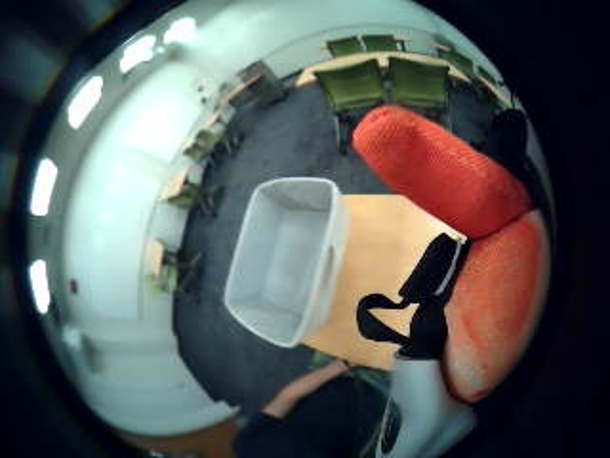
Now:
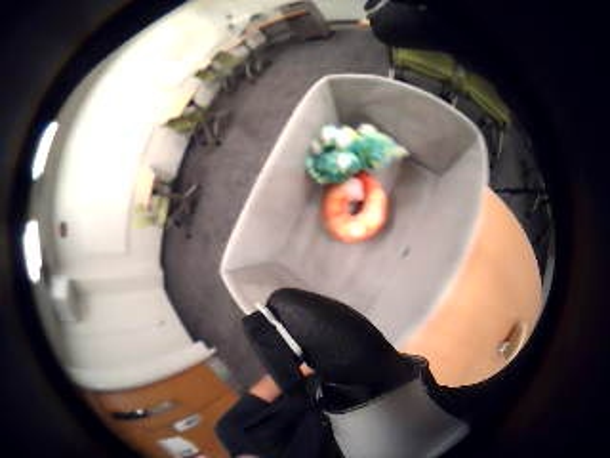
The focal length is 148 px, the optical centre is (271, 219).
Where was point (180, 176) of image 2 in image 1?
[184, 246]
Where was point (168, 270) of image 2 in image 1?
[182, 334]
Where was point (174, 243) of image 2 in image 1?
[185, 308]
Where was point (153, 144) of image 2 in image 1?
[156, 219]
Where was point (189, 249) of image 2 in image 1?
[200, 312]
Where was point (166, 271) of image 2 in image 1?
[180, 336]
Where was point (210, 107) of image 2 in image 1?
[202, 183]
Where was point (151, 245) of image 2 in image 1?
[163, 312]
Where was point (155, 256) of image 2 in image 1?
[168, 322]
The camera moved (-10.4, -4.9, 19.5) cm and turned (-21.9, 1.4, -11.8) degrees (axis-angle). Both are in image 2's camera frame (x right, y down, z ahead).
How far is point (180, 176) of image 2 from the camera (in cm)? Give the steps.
Match in image 1: (184, 246)
Lens distortion: too large to triangulate
Estimated depth ≈ 205.1 cm
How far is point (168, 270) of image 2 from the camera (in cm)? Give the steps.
Match in image 1: (182, 334)
Lens distortion: too large to triangulate
Estimated depth ≈ 207.6 cm
